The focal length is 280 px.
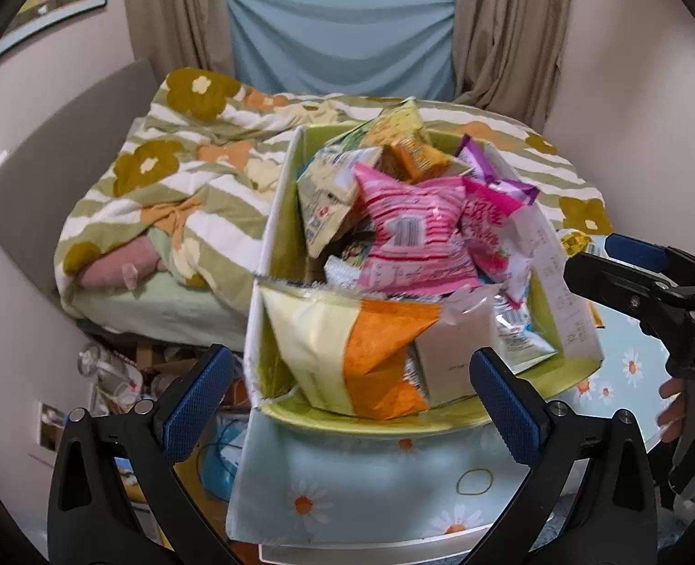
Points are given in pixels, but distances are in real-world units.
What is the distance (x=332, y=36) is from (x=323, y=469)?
1.614 metres

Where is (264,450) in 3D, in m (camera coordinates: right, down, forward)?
(-0.067, 0.137, 0.192)

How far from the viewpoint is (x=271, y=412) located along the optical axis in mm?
127

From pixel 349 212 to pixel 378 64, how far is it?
1420 millimetres

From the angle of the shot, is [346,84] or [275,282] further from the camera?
[346,84]

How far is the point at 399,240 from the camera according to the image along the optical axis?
0.643 ft

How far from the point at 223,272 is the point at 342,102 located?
0.844m

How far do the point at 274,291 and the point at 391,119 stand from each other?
208 millimetres

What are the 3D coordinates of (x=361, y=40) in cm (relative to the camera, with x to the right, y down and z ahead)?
(6.5, -122.6, 103.4)

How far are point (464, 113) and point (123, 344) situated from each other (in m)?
1.676

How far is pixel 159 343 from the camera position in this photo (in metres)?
0.785

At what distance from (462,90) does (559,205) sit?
33.88 inches

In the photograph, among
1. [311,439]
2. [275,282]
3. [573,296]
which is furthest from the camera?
[311,439]

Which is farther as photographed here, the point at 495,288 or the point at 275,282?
the point at 495,288

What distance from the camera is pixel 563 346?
18.9 cm

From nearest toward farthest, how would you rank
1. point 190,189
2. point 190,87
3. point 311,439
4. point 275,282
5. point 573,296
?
point 275,282 → point 573,296 → point 311,439 → point 190,189 → point 190,87

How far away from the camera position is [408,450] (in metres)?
0.224

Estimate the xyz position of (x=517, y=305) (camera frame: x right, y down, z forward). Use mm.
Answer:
(152, 22, 219)

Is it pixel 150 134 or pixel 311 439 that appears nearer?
pixel 311 439

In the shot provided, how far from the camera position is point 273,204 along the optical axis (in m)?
0.209

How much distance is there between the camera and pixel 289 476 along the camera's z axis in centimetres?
20.6

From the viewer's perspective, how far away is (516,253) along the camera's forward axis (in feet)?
0.675

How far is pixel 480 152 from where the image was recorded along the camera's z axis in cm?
27.6
